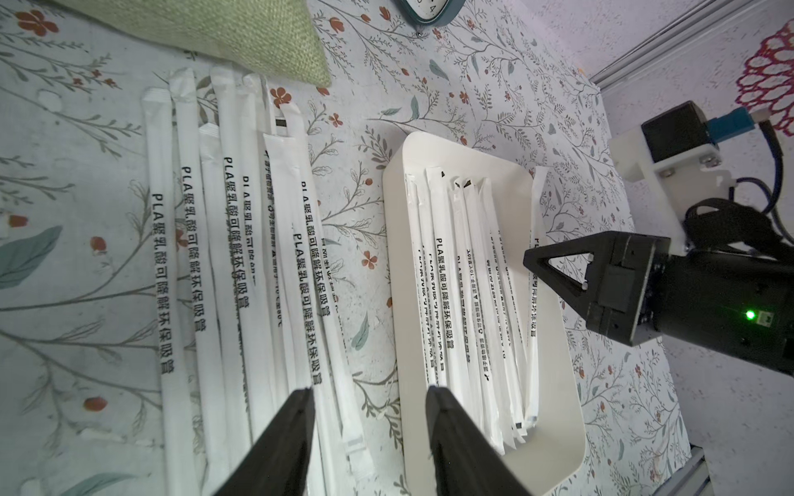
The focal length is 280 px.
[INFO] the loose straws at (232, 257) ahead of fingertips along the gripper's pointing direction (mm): 83
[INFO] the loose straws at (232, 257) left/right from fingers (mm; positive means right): -87
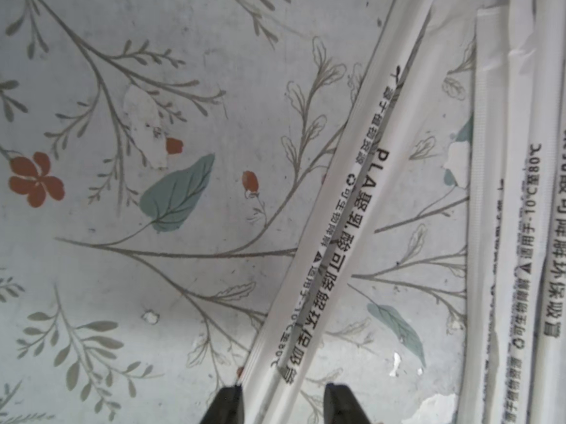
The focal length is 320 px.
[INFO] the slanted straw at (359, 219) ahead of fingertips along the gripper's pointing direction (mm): 44
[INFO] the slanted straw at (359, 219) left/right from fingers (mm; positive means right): 25
